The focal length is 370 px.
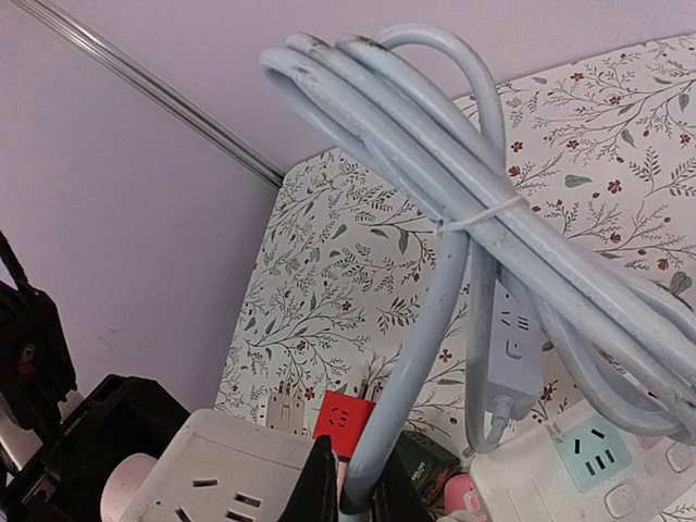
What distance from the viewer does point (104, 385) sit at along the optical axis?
0.152 metres

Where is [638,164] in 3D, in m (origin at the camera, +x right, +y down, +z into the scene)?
(0.305, -0.100, 0.300)

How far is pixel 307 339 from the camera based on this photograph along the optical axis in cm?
51.5

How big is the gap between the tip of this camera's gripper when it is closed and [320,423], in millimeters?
286

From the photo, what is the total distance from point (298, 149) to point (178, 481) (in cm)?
71.9

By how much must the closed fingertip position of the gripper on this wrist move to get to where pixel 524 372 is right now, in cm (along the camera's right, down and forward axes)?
(8.3, 0.2, 6.7)

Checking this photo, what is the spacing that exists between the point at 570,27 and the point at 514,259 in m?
0.501

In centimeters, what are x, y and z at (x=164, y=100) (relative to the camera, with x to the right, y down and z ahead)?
(-36.6, -31.4, 62.7)

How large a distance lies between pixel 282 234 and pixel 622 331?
653 millimetres

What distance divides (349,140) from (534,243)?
53 millimetres

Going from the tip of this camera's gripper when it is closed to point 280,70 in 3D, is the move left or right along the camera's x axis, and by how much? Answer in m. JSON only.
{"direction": "left", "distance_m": 0.021}

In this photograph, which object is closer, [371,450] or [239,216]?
[371,450]

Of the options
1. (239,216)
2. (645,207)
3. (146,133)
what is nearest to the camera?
(645,207)

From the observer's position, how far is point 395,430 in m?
0.072

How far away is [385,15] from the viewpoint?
1.435 feet

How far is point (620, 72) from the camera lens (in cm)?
35.0

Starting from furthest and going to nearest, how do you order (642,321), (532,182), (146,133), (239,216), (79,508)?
(239,216), (146,133), (532,182), (79,508), (642,321)

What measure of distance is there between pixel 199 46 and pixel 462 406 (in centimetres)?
65.6

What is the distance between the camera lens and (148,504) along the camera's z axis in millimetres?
82

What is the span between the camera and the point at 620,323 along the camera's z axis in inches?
2.51

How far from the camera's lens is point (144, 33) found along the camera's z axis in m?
0.505

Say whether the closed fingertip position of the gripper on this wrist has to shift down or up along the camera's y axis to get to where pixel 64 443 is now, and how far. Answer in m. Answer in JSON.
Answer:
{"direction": "down", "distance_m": 0.028}

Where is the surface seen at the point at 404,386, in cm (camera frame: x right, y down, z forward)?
(1.1, 2.6, 7.2)

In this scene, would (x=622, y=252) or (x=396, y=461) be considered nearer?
(x=396, y=461)

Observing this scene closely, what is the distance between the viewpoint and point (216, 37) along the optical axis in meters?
0.509

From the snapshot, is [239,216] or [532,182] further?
[239,216]

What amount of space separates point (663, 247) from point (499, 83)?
0.353 meters
